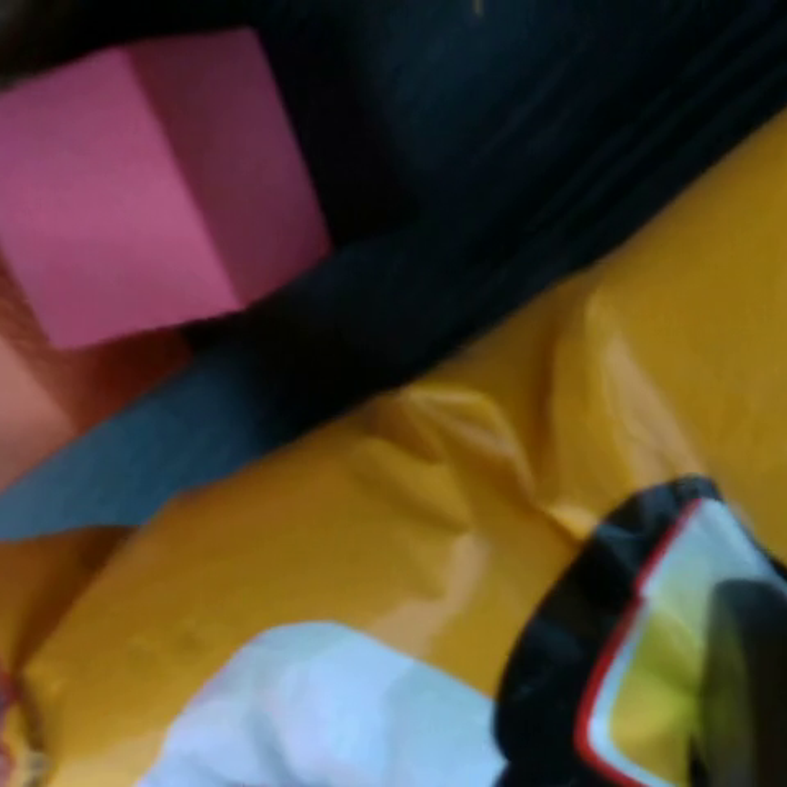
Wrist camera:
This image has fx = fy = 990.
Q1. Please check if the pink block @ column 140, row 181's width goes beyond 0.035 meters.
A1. Yes.

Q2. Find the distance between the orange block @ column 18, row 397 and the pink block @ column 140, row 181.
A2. 0.048 meters.

